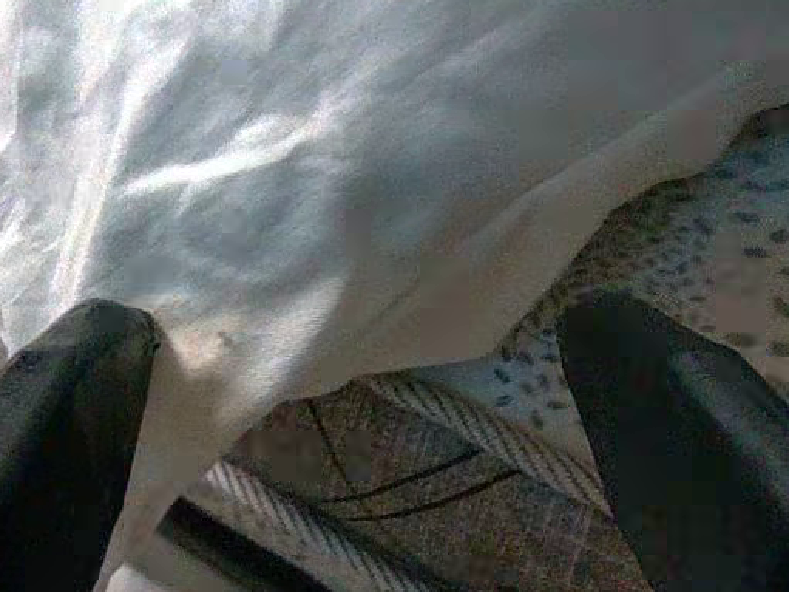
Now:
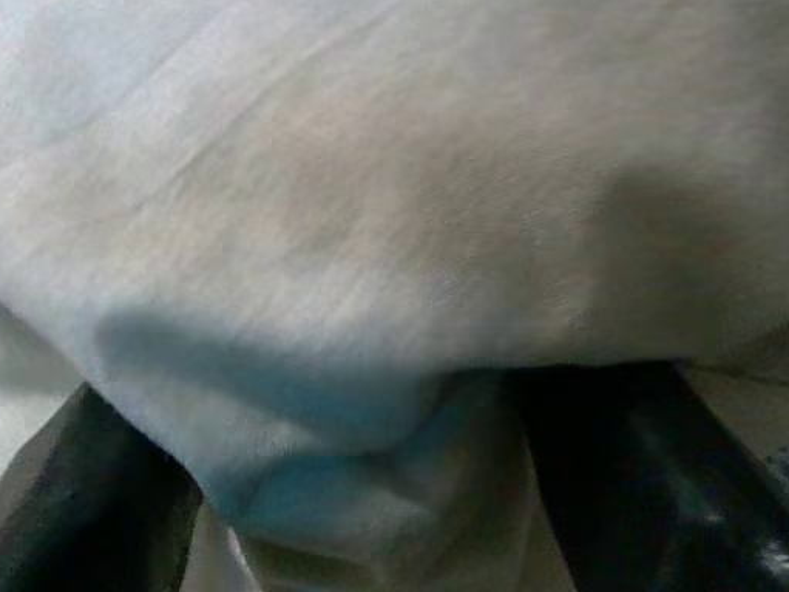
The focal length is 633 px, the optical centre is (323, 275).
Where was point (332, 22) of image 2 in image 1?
out of view
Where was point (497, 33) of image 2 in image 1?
out of view
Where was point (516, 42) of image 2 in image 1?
out of view
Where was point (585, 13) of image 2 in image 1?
out of view
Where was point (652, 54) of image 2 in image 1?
out of view
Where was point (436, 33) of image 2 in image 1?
out of view
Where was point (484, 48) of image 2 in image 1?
out of view
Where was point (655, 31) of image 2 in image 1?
out of view
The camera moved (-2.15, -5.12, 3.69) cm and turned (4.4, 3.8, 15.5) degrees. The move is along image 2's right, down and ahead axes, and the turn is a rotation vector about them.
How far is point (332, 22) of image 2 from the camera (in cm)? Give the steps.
Same point in image 1: out of view, so can't triangulate
Depth ≈ 6.7 cm
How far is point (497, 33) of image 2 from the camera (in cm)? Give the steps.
Same point in image 1: out of view, so can't triangulate
Depth ≈ 6.3 cm
